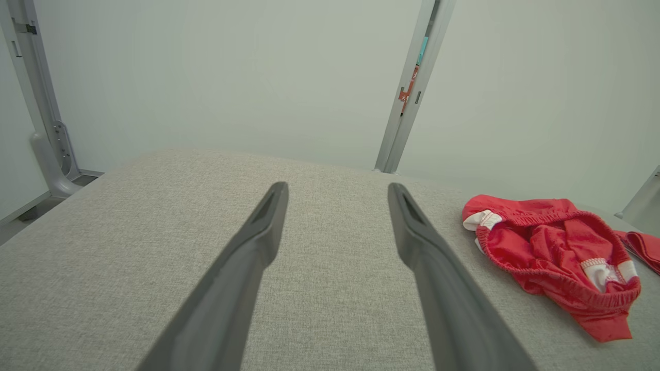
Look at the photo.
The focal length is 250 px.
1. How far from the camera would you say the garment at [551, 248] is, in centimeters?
Depth: 27.3 cm.
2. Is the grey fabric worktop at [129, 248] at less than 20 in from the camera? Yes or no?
Yes.
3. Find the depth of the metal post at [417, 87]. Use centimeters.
70.5 cm, roughly.
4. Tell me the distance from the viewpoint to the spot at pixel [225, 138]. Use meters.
Close to 0.766 m.
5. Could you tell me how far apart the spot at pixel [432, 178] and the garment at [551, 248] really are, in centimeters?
The distance is about 57.8 cm.
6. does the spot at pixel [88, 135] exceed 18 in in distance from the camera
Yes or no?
Yes.
